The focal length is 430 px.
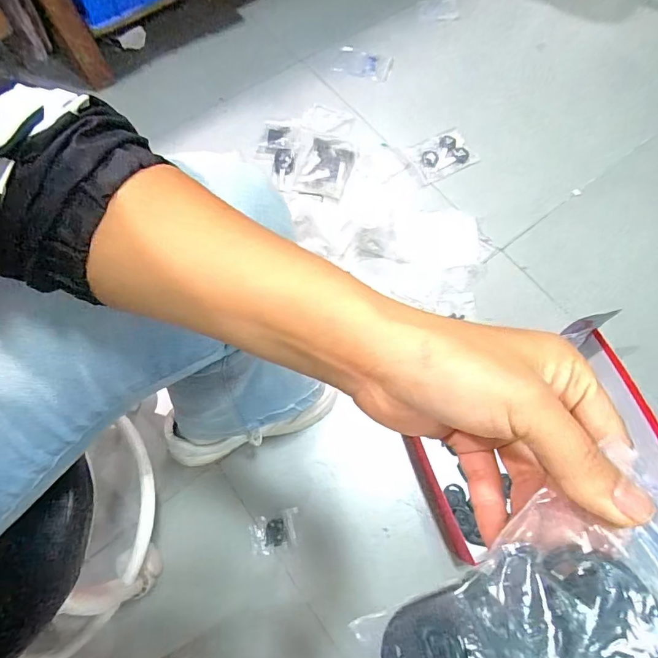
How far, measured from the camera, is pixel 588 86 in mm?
867

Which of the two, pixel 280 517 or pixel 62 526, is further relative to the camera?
pixel 280 517

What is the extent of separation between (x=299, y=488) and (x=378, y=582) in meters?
0.159

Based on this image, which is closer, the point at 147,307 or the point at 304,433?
the point at 147,307

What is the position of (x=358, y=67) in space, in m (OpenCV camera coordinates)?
(0.061, -0.549, 0.897)

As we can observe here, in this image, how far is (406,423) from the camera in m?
0.180

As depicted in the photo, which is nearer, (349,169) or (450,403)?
(450,403)

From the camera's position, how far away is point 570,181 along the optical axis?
0.807 meters

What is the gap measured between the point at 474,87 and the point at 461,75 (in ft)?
0.136

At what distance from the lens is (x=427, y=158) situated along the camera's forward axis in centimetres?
82.4

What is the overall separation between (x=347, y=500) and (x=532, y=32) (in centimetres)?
101.0

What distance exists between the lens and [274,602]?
56.6cm

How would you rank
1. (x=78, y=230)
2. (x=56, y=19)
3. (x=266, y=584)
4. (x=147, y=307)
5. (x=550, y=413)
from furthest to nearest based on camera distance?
1. (x=56, y=19)
2. (x=266, y=584)
3. (x=147, y=307)
4. (x=78, y=230)
5. (x=550, y=413)

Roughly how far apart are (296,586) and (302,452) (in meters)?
0.173

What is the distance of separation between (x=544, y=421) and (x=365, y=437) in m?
0.492

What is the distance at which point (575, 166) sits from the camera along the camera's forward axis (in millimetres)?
816

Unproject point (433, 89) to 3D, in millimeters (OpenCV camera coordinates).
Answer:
(216, -493, 880)

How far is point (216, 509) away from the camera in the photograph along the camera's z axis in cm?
60.8

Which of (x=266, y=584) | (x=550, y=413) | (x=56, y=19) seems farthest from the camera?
(x=56, y=19)

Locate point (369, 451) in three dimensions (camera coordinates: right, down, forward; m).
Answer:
(0.058, 0.176, 0.613)

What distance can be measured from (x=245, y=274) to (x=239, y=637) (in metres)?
0.569

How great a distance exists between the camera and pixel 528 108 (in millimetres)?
854

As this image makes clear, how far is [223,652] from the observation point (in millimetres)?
539
